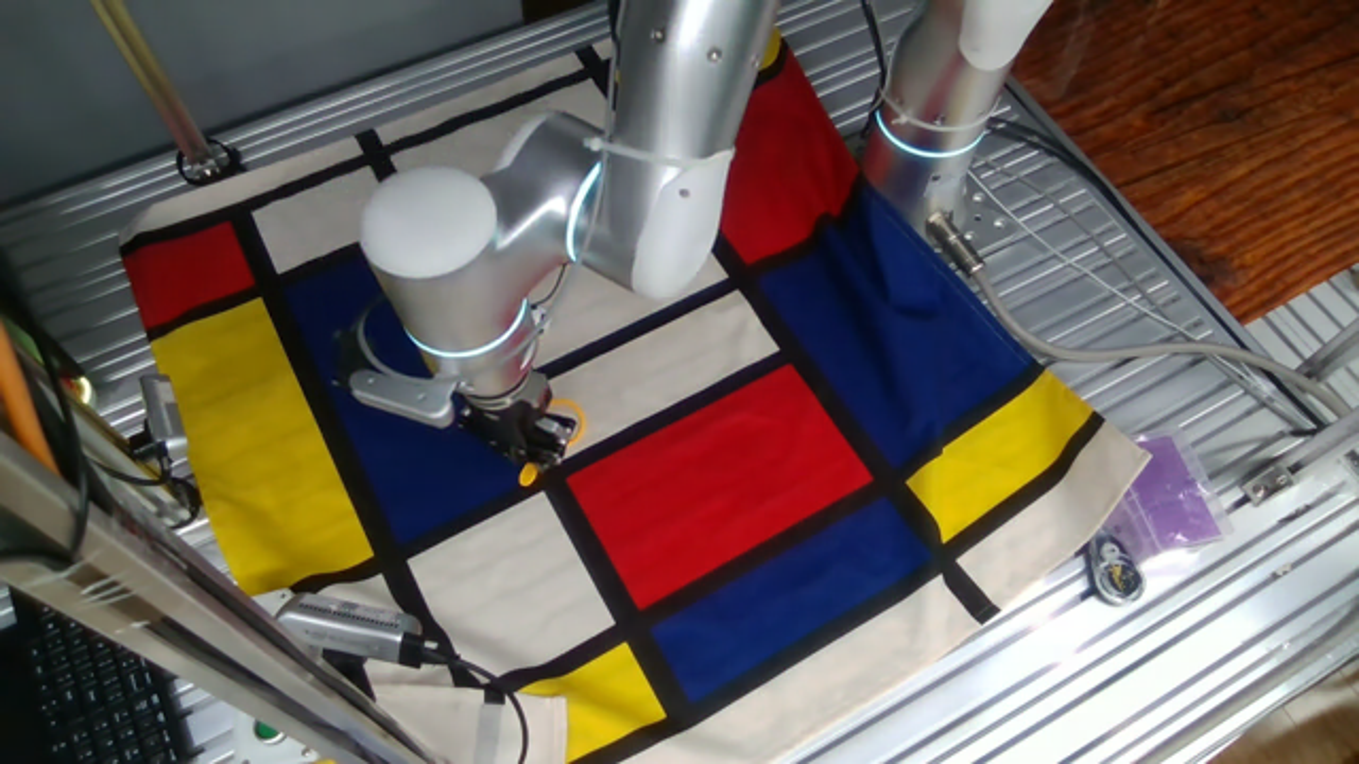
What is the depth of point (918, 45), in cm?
98.5
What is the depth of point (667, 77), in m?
0.649
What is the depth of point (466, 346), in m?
0.753
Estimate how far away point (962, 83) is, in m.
0.984
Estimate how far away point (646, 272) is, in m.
0.709
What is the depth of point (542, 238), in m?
0.716
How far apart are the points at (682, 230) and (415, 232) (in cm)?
18.5
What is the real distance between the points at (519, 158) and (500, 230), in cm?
6.4
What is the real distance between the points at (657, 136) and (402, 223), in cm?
18.1
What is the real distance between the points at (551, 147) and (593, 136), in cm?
3.5
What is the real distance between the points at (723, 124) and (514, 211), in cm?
15.7
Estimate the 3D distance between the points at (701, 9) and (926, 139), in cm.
50.5
